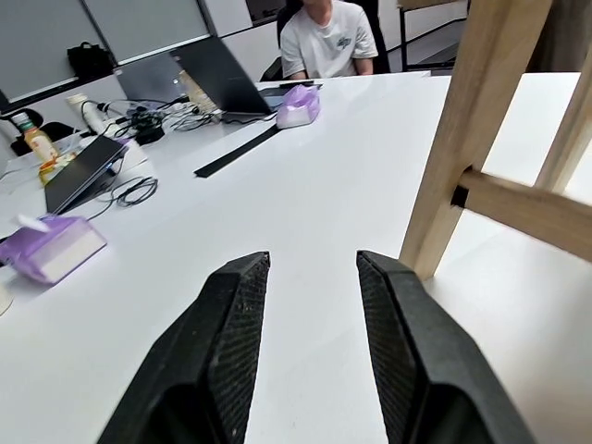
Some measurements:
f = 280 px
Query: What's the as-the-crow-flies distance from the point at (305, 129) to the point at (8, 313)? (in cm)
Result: 65.3 centimeters.
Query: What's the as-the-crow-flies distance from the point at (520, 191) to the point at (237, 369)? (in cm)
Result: 15.8 centimeters.
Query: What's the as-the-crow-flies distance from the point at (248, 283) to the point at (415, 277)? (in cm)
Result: 4.4 centimeters.
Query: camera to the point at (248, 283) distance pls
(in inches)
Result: 3.0 inches.
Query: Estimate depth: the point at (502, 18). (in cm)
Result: 11.3 centimeters.
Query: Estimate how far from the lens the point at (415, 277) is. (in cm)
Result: 7.2 centimeters.
